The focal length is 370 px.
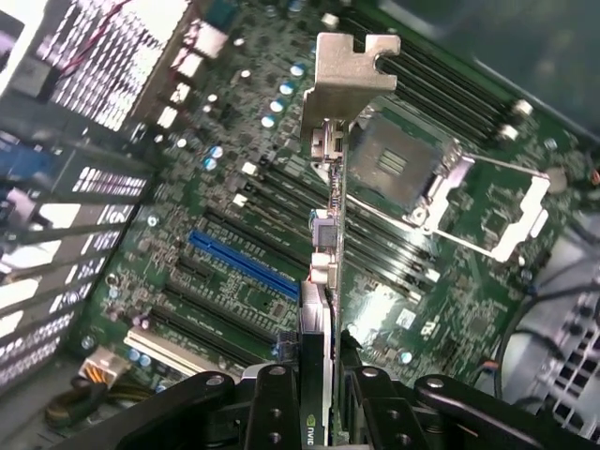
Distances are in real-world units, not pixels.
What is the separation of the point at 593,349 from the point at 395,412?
0.290 meters

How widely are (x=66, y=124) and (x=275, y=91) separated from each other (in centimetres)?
13.8

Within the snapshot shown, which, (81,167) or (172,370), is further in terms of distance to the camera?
(172,370)

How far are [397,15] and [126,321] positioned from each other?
0.963 ft

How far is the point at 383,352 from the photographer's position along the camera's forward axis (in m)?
0.277

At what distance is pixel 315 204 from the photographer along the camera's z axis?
0.873ft

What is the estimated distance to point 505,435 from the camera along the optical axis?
81 millimetres

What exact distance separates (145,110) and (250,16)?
10.1cm

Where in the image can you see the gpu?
(325,246)

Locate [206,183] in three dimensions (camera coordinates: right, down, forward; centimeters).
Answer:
(-6.6, -3.3, 26.4)

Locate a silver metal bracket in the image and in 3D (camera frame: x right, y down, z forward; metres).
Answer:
[348, 81], at (0.014, -0.042, 0.104)

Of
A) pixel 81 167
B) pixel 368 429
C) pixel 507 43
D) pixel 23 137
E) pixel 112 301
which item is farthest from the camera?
pixel 112 301

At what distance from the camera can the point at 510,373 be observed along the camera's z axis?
0.300m

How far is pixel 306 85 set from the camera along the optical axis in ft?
0.863

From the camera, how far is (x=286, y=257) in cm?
26.6

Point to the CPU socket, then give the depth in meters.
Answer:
(441,183), 0.265 meters

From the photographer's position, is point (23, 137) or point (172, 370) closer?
point (23, 137)

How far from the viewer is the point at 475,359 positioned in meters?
0.282

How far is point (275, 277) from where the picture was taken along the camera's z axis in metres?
0.261

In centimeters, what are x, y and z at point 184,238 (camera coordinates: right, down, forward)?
(-8.2, 0.7, 26.5)
